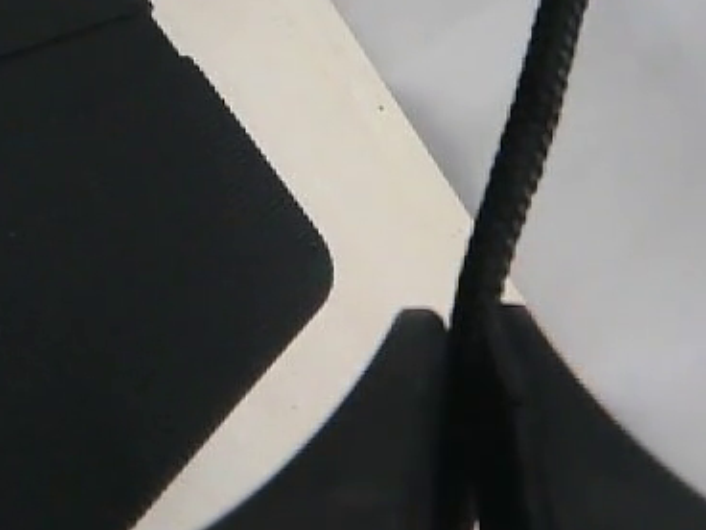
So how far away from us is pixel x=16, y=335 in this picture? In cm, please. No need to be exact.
Its depth is about 15cm.
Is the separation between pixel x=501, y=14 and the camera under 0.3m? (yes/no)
No
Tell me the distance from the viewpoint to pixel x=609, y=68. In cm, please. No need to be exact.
It's about 40cm away.
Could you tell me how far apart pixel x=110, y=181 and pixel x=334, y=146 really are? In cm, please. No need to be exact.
It comes to 21cm.
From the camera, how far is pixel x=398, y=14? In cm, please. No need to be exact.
It's 43cm away.
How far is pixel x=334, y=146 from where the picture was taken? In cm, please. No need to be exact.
The camera is 37cm from pixel x=334, y=146.
